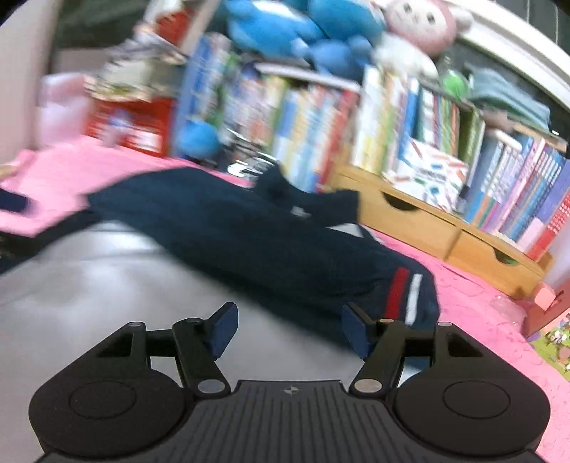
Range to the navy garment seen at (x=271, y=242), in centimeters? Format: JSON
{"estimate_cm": 27.7}
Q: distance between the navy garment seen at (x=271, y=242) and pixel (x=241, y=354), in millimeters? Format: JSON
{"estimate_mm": 130}
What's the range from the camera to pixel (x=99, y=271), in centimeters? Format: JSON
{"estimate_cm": 19.1}
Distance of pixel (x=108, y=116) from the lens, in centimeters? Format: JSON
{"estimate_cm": 51.7}
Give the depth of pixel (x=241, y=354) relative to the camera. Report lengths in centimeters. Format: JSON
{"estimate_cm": 17.5}
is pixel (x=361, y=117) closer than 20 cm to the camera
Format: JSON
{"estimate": false}
